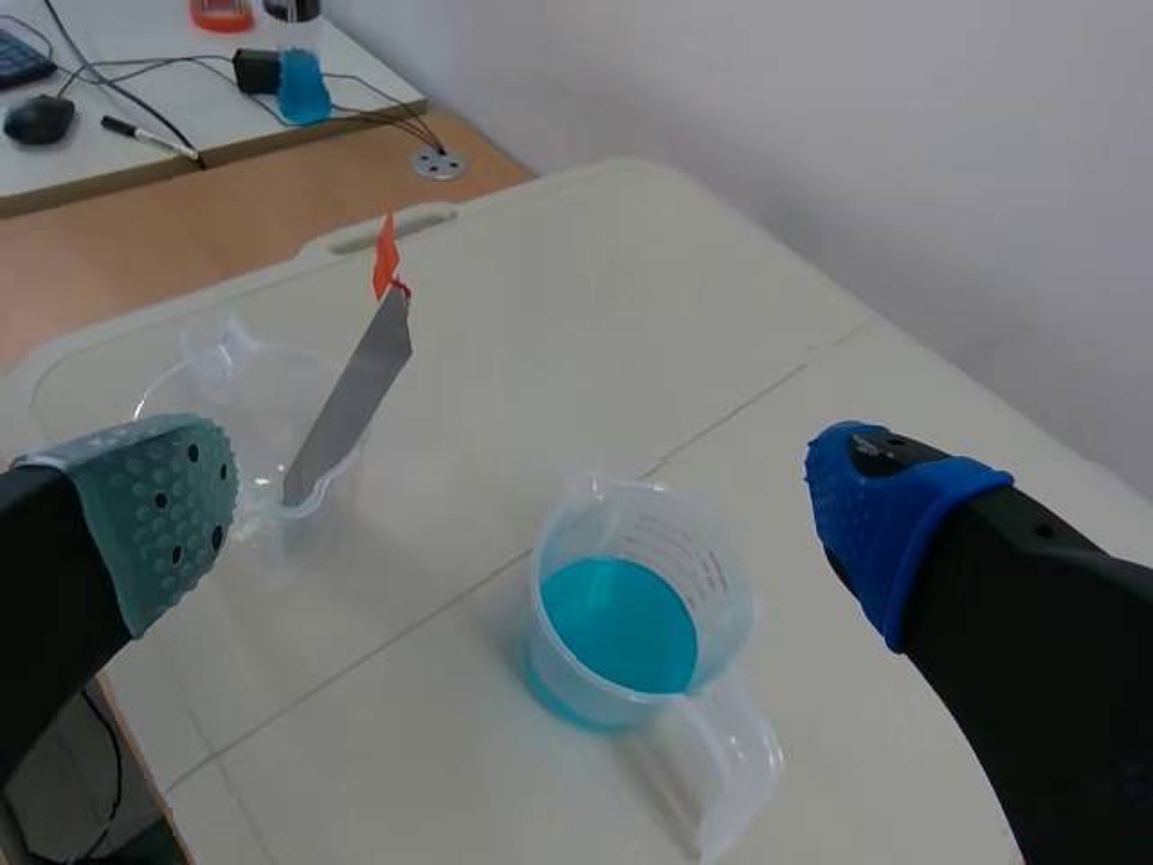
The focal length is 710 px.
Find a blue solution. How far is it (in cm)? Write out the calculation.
Pixel: (301, 94)
Edges: (280, 86), (325, 86)
Span in pixels = 325 - 280 = 45 px
Real span ~ 5.7 cm
Depth = focal length * real span / span in pixels = 710 * 5.7 / 45 = 89.9 cm
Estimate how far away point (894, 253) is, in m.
0.672
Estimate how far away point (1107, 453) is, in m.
0.615
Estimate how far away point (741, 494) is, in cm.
42.0
